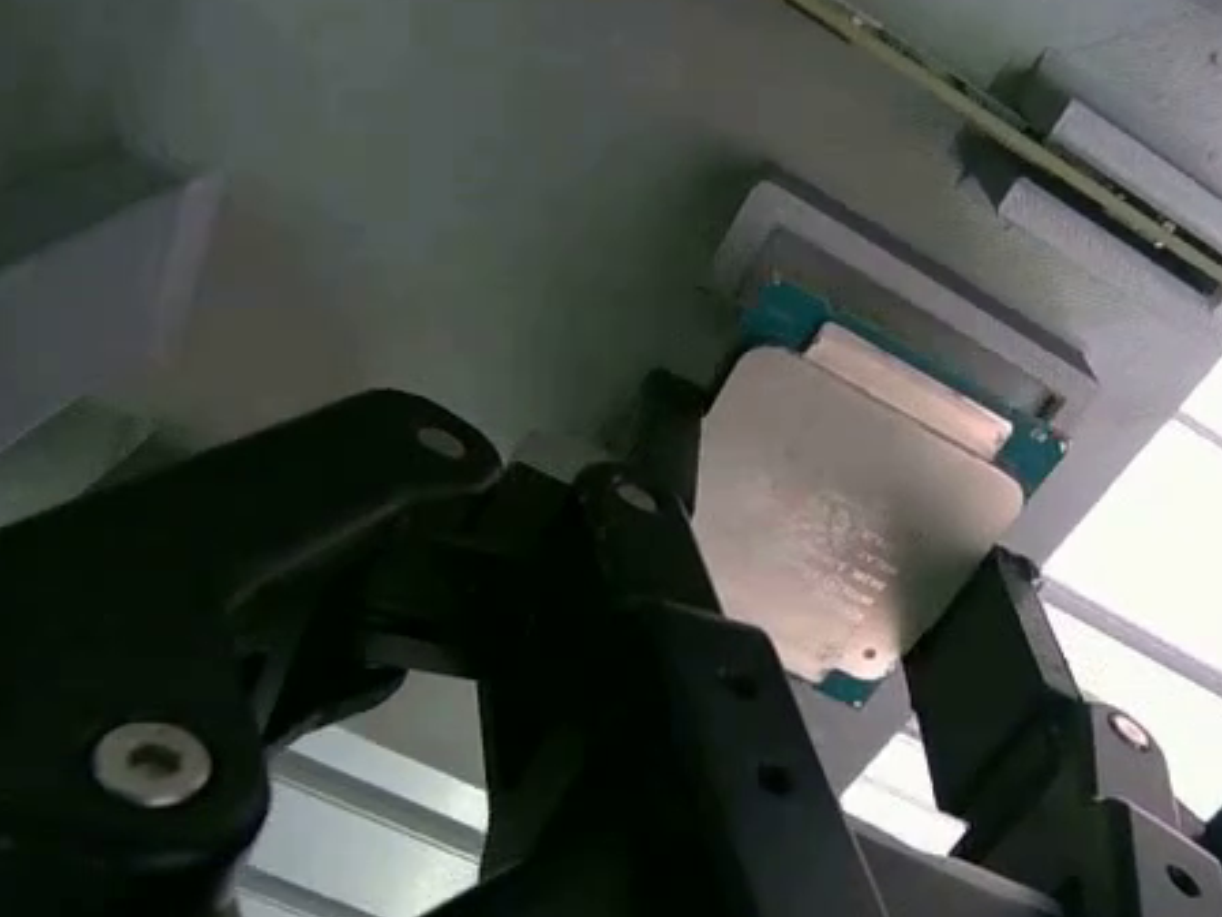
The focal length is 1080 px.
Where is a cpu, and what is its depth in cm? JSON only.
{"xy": [846, 492], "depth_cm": 14.0}
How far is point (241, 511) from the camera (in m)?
0.084
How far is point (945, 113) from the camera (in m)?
0.148
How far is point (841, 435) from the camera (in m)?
0.136
